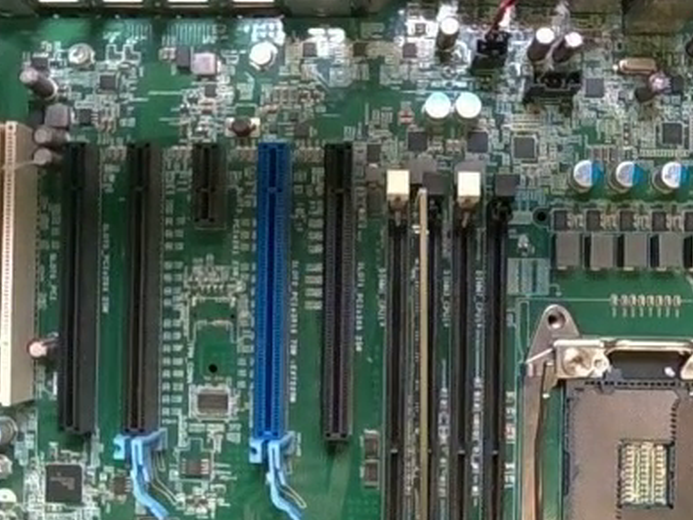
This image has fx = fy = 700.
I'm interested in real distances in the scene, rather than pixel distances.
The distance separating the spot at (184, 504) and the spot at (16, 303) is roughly 8.2cm.
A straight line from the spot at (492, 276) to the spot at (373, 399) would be 5.4cm long.
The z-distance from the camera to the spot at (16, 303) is 21.7cm.
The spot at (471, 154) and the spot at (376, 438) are 9.5cm apart.
